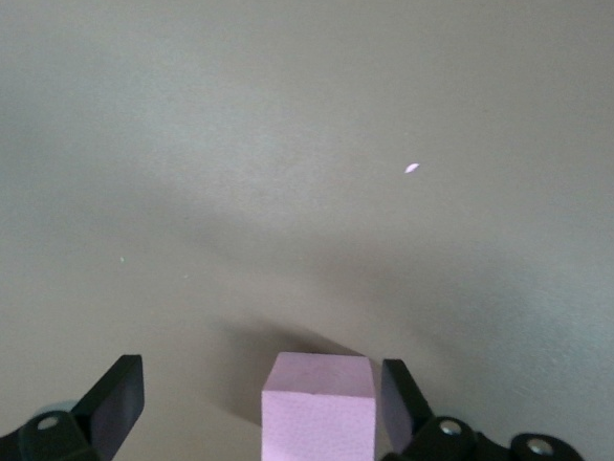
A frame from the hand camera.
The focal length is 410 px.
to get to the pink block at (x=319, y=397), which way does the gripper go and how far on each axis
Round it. Right 3 cm / down 3 cm / forward 5 cm.
